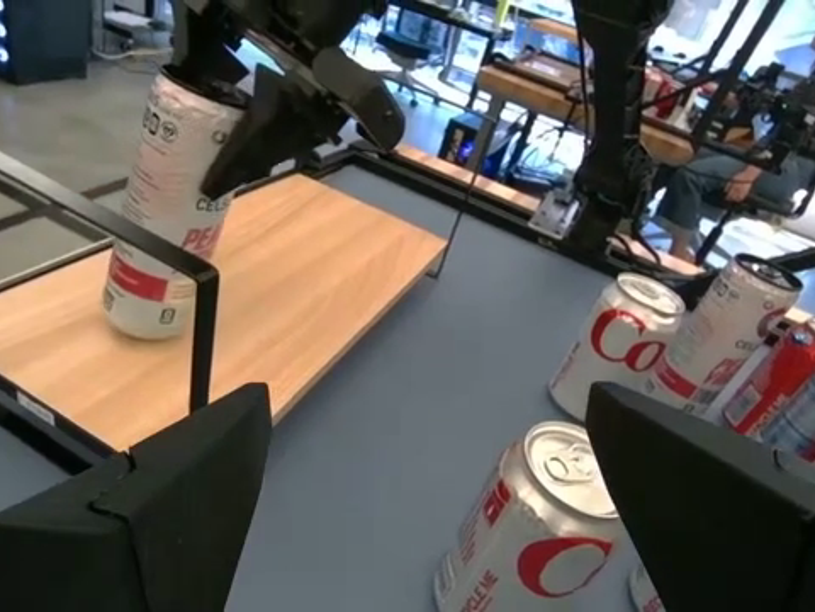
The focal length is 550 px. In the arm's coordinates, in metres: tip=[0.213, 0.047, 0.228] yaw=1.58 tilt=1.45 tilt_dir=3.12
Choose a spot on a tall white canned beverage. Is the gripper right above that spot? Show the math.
Tall white canned beverage: at (162, 215)
Going straight down, the gripper lands: below the image
Gap right in the image ~ -0.118 m
Gap up in the image ~ 0.200 m
Image right, in the arm's axes = (cos(yaw), sin(yaw)) = (cos(1.58), sin(1.58)) = (-0.009, 1.000)
Image up, in the arm's axes = (-sin(yaw), cos(yaw)) = (-1.000, -0.009)
Move = gap right * image right + gap up * image up = -0.118 * (-0.009, 1.000) + 0.200 * (-1.000, -0.009) = (-0.199, -0.120) m
Target = tip + move = (0.213, 0.047) + (-0.199, -0.120) = (0.014, -0.073) m
Distance to move = sqrt((-0.199)**2 + (-0.120)**2) = 0.232 m
Lined up (within 0.02 m)? 0.232 >= 0.02, so no
